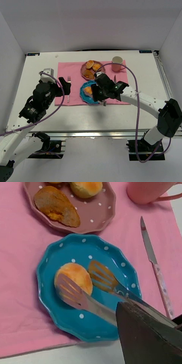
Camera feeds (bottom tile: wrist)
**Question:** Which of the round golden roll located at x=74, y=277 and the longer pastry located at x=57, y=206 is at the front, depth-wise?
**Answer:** The round golden roll.

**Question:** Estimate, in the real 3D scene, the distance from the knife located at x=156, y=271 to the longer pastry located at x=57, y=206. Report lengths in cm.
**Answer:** Approx. 24.0 centimetres.

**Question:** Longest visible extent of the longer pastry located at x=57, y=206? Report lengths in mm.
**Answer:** Approx. 96 millimetres.

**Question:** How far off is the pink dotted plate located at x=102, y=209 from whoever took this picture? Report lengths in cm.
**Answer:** Approx. 53.2 centimetres.

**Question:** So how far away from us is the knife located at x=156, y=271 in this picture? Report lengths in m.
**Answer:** Approx. 0.524 metres.

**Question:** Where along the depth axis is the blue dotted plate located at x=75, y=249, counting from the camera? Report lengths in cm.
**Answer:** Approx. 47.4 centimetres.

